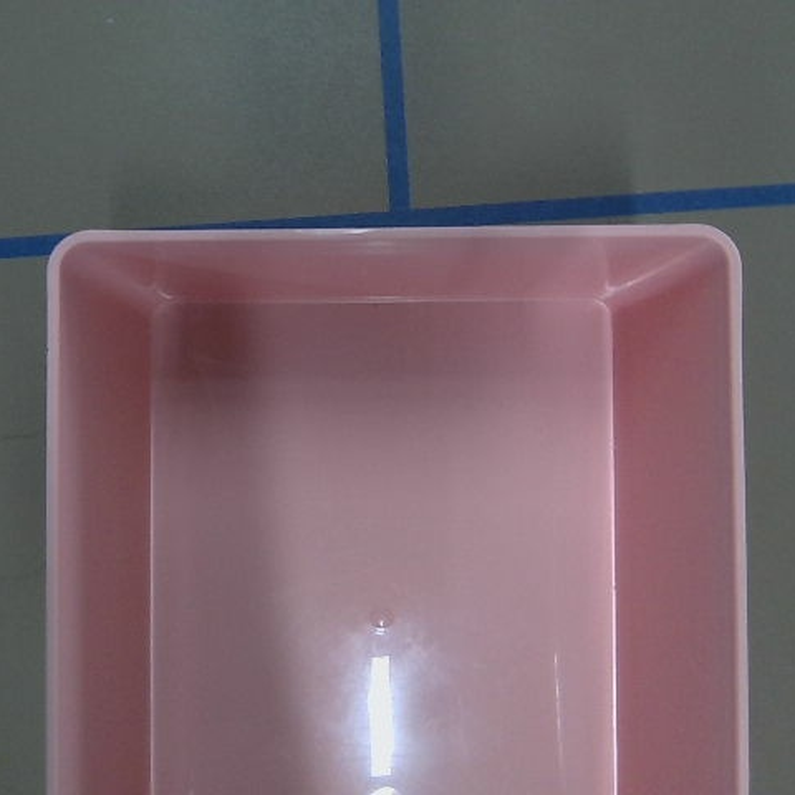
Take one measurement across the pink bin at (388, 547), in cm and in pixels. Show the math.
Actual span: about 24.8 cm
Edges: (48, 510), (744, 510)
Apparent span = 744 - 48 = 696 px
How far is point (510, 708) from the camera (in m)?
0.369
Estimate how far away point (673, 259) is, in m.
0.296
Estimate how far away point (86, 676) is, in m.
0.302
